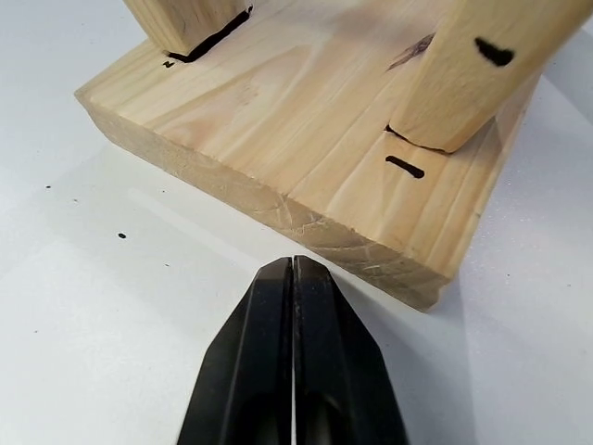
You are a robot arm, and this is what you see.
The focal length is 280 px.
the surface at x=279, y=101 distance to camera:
10.8cm
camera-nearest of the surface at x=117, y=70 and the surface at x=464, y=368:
the surface at x=464, y=368
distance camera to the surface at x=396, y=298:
9.5cm
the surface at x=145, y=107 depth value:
11.3cm
